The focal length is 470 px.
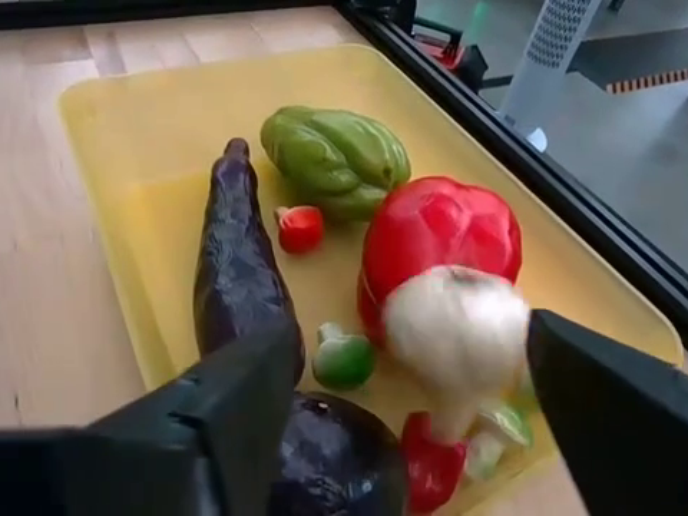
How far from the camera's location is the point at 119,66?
0.381 metres

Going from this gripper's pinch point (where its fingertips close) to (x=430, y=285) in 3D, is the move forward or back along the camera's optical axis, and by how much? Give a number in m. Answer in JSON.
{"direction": "forward", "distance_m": 0.059}

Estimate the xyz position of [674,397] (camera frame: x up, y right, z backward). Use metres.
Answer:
(-0.019, 0.046, -0.062)

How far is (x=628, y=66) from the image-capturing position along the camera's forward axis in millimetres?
2742

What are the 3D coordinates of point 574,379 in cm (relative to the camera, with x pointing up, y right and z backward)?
(-2.2, 4.2, -8.3)

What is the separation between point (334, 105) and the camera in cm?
31.8

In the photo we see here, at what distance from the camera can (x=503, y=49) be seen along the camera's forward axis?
2.664 metres

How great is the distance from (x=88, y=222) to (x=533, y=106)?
6.291 feet

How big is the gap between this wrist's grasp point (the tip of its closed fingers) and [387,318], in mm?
65

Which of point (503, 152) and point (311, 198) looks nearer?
point (311, 198)

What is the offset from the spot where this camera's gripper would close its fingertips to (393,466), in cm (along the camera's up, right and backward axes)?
(-5.1, 0.2, -4.5)

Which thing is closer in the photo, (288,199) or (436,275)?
(436,275)

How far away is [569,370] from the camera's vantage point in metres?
0.084

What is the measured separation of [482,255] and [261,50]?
32.4 centimetres

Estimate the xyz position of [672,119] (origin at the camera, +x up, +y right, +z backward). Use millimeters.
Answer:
(738, 1753, -2386)

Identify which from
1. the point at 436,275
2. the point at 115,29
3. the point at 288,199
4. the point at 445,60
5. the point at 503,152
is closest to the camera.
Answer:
the point at 436,275

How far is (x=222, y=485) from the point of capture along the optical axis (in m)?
0.069

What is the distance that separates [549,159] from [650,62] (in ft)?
10.771

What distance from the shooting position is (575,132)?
2.177 meters

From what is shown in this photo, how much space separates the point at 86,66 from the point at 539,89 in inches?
70.02

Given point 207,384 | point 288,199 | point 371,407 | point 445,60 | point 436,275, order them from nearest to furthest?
point 207,384, point 436,275, point 371,407, point 288,199, point 445,60

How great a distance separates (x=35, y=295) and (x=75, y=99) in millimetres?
102

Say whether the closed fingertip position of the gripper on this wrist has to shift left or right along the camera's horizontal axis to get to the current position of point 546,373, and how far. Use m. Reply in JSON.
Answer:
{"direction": "right", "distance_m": 0.027}

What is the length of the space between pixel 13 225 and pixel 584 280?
0.304 metres

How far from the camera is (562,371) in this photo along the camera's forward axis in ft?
0.284

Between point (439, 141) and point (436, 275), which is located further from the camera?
point (439, 141)

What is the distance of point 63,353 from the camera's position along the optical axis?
0.221 meters
